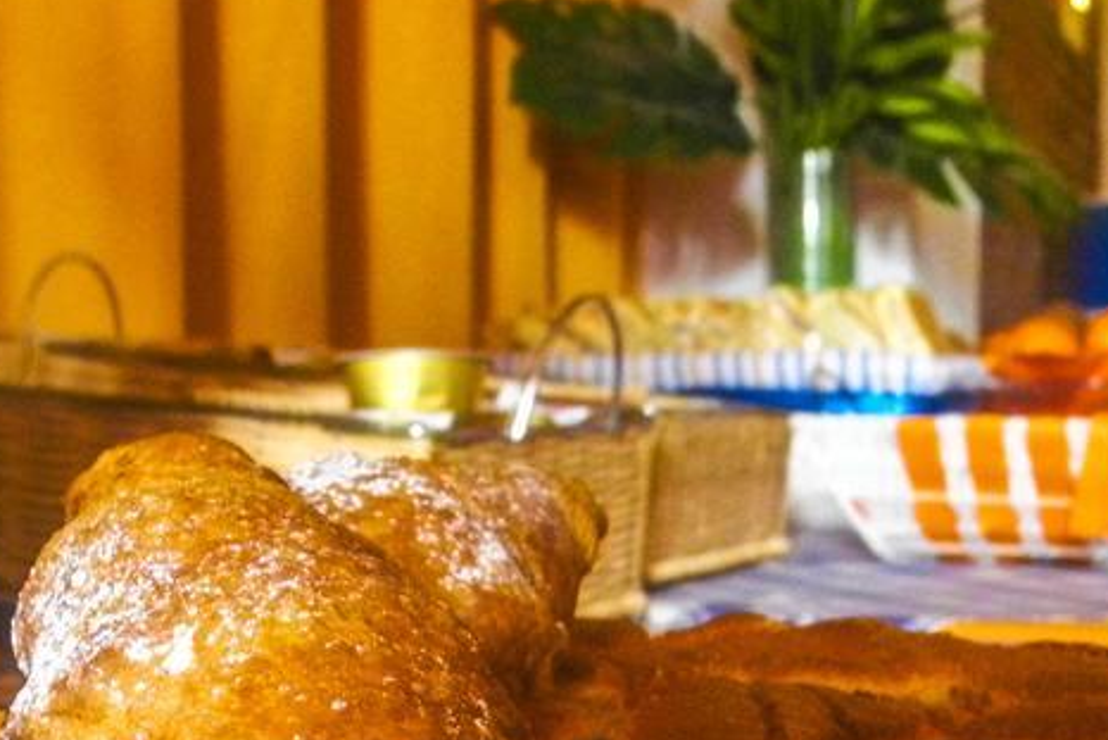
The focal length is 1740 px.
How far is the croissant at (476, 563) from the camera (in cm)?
45.1
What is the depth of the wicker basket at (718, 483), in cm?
121.3
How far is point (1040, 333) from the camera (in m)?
1.622
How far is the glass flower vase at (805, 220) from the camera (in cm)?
228.1
